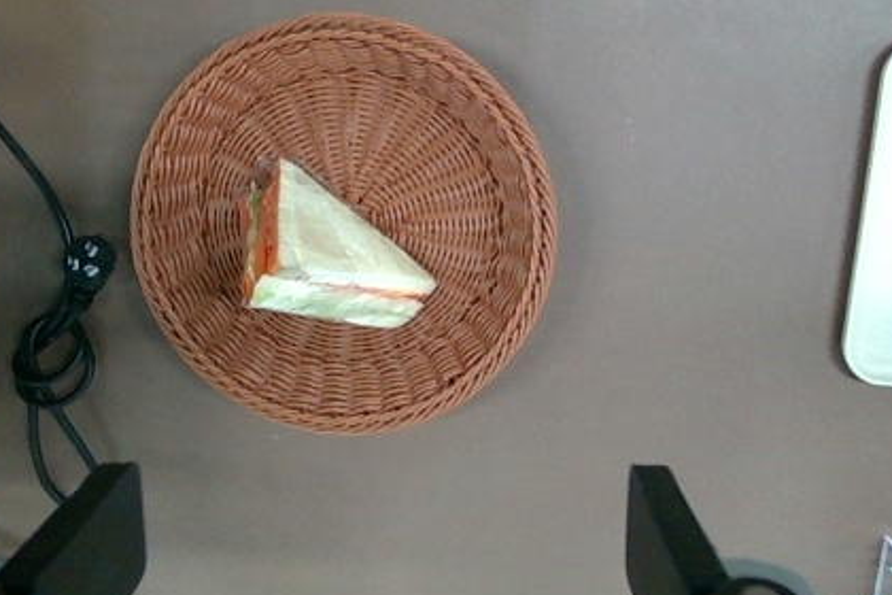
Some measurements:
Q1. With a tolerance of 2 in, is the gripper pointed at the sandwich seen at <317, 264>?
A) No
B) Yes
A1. A)

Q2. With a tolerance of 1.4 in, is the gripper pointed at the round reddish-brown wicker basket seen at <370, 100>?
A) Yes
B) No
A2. B)

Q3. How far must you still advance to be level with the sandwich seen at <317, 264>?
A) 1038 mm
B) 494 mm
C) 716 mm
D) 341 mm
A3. D)

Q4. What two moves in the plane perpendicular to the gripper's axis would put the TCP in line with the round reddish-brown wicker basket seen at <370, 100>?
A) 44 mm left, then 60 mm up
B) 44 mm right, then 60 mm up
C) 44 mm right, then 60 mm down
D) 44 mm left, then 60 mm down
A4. A)

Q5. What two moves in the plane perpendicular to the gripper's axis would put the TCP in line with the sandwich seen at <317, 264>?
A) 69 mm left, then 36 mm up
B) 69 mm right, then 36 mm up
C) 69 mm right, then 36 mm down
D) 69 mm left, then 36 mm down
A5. D)

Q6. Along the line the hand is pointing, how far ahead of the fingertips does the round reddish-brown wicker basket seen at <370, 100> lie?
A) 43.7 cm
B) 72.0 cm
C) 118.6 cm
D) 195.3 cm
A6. A)

